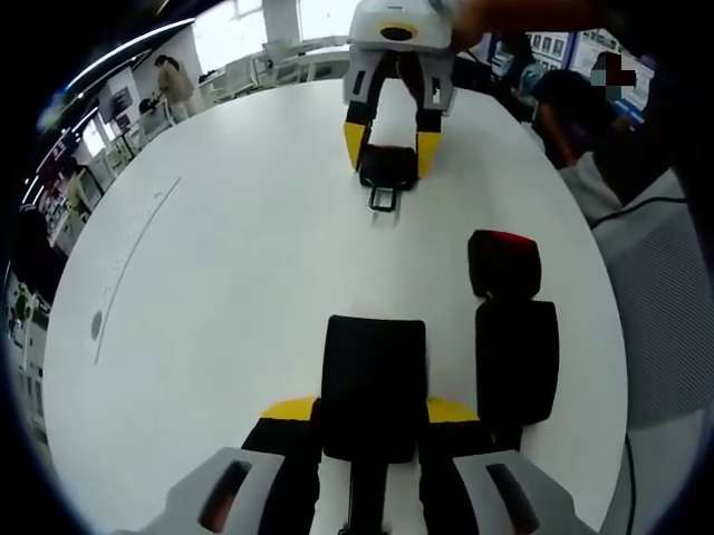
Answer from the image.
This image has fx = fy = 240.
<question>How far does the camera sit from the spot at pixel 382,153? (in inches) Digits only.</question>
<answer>7.6</answer>
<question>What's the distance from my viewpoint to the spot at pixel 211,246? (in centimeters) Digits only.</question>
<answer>18.1</answer>
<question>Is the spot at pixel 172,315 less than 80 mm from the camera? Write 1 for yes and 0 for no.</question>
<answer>0</answer>
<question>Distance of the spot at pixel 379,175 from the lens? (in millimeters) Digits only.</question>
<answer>191</answer>
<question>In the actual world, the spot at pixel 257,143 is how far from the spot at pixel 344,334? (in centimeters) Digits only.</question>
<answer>30.9</answer>
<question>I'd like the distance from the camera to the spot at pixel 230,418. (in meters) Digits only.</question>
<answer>0.119</answer>
